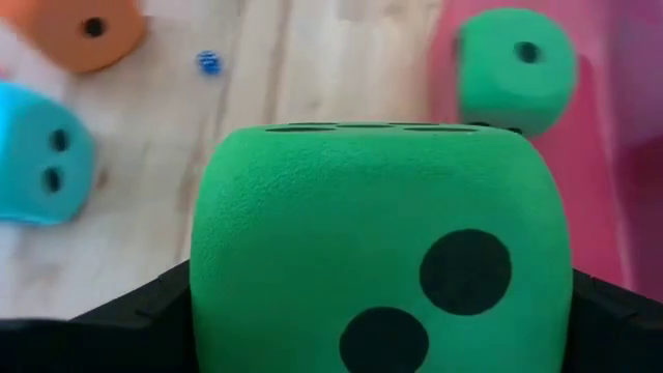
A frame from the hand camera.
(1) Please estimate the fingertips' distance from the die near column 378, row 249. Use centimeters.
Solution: 4.7 centimeters
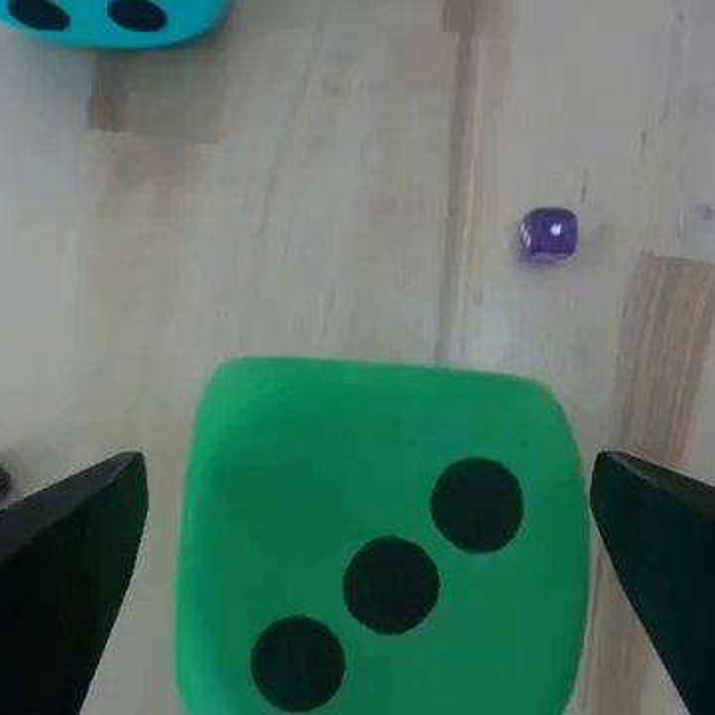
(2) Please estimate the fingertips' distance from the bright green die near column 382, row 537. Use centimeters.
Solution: 1.3 centimeters
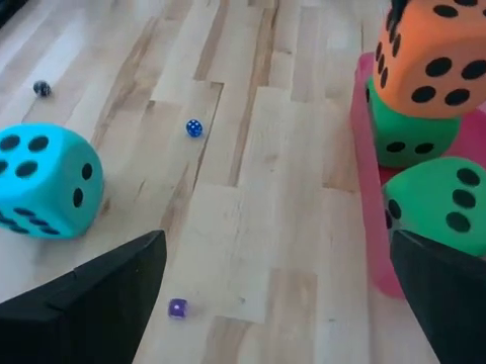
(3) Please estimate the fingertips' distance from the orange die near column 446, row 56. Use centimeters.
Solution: 20.1 centimeters
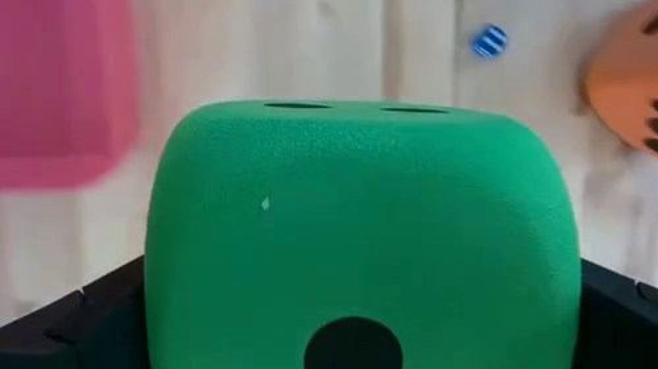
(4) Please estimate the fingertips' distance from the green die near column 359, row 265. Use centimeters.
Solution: 4.2 centimeters
